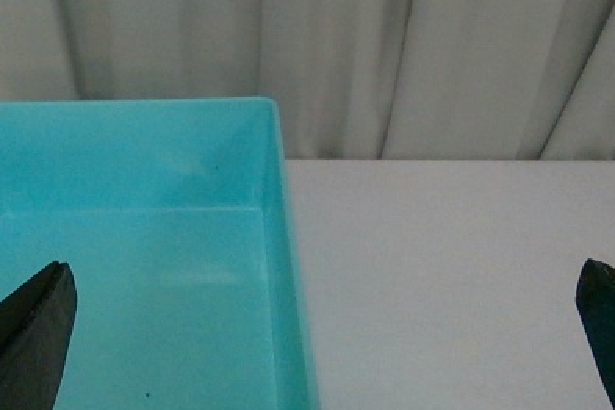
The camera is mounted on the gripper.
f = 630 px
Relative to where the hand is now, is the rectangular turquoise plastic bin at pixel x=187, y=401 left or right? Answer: left
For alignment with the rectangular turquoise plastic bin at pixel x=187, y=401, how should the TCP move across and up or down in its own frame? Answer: left: 52 mm, down: 246 mm
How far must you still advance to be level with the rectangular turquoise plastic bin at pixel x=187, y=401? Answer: 159 mm
